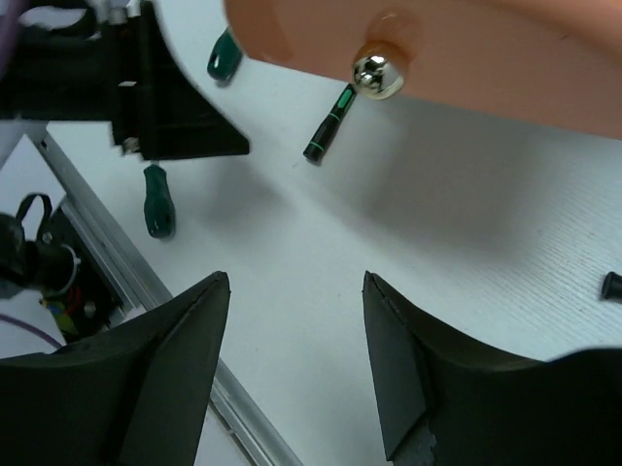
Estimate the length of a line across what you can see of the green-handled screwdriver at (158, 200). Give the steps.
True size ≈ 3.0 cm
Edges: (145, 200), (171, 200)
Size in pixels = 171 - 145 = 26 px
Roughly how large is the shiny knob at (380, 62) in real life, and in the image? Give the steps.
True size ≈ 2.1 cm
Edges: (380, 43), (380, 99)
Size in pixels = 99 - 43 = 56 px
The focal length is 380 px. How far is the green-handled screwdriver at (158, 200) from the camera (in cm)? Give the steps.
Distance = focal length × true size / size in pixels = 380 × 3.0 / 26 = 43.8 cm
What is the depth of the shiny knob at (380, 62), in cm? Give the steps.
Distance = focal length × true size / size in pixels = 380 × 2.1 / 56 = 14.2 cm
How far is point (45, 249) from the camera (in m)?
0.46
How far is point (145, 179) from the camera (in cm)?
47.1
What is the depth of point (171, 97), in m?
0.27
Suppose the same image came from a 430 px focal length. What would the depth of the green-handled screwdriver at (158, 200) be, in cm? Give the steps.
Distance = focal length × true size / size in pixels = 430 × 3.0 / 26 = 49.6 cm
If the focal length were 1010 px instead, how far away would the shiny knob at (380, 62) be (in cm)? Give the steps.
Distance = focal length × true size / size in pixels = 1010 × 2.1 / 56 = 37.9 cm
